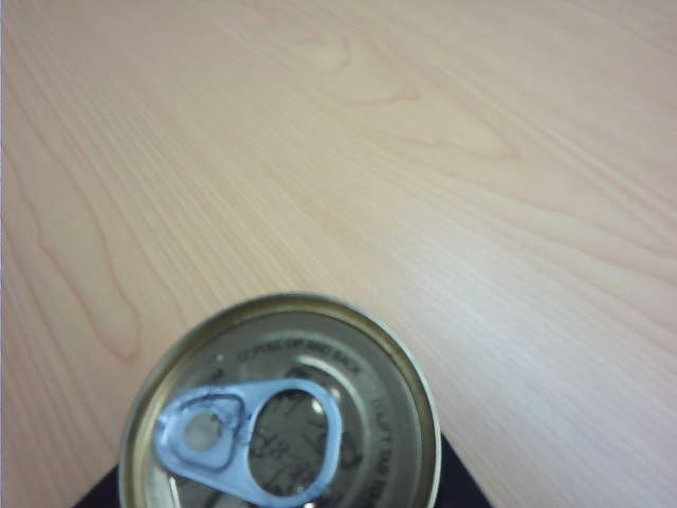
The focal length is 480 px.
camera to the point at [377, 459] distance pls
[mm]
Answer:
82 millimeters
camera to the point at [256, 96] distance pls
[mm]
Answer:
307 millimeters
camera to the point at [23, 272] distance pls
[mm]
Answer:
225 millimeters
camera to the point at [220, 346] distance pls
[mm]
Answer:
95 millimeters
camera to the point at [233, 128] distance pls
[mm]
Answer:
287 millimeters
